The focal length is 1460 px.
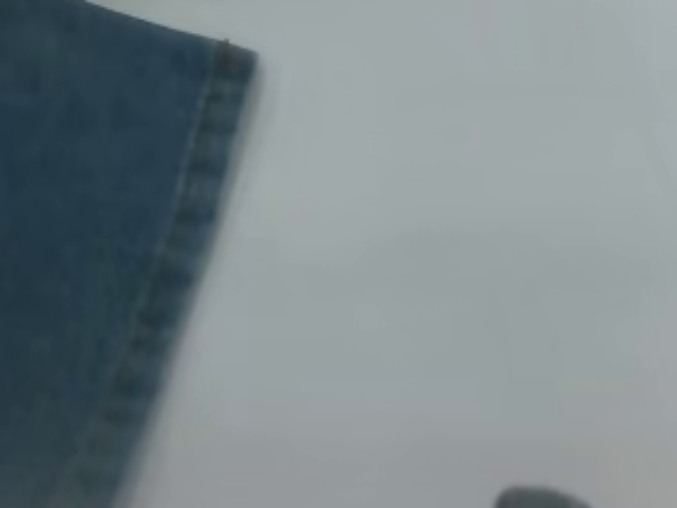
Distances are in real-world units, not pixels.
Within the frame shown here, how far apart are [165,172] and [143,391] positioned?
80 mm

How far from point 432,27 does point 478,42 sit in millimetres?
17

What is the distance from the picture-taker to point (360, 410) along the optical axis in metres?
0.442

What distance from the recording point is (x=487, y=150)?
0.484 metres

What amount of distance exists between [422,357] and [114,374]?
9.5cm

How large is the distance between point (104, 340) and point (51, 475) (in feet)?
0.150

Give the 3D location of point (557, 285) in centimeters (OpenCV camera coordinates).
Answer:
(6.8, 1.0, 45.7)

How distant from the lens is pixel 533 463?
43.0 cm

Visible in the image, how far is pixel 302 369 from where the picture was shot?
450mm

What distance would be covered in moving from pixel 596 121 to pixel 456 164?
0.049 m

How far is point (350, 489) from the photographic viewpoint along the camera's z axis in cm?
43.0

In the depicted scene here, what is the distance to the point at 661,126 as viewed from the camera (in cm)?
48.2

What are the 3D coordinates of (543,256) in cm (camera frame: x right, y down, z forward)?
(6.4, 0.1, 46.2)

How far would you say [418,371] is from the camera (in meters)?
0.446

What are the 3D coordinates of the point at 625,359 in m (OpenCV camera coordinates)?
(0.086, 0.032, 0.443)

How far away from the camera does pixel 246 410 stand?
445mm

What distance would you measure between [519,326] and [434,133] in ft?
0.251

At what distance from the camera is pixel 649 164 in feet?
1.560
